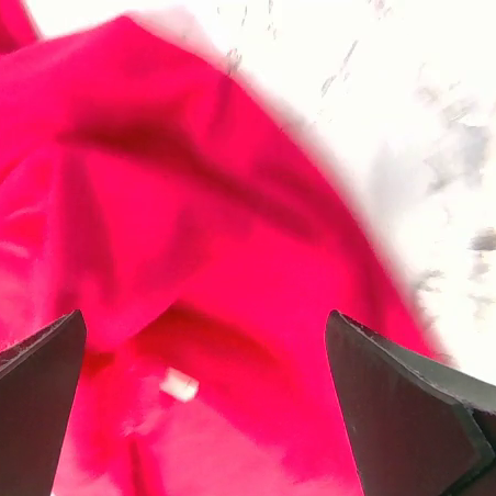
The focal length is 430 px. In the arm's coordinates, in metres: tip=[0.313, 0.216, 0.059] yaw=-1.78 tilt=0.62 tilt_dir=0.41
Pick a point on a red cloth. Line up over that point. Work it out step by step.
Red cloth: at (91, 170)
Going straight down, the gripper lands at: (240, 281)
Gap right in the image: about -0.058 m
Gap up in the image: about 0.046 m
Image right, in the arm's axes = (cos(yaw), sin(yaw)) = (cos(-1.78), sin(-1.78)) = (-0.208, -0.978)
Image up, in the arm's axes = (-sin(yaw), cos(yaw)) = (0.978, -0.208)
Move = gap right * image right + gap up * image up = -0.058 * (-0.208, -0.978) + 0.046 * (0.978, -0.208) = (0.057, 0.047) m
Goal = tip + move = (0.313, 0.216) + (0.057, 0.047) = (0.370, 0.263) m
Distance to move = sqrt(0.057^2 + 0.047^2) = 0.074 m
Lined up to begin with (within 0.02 m)? 0.074 >= 0.02, so no
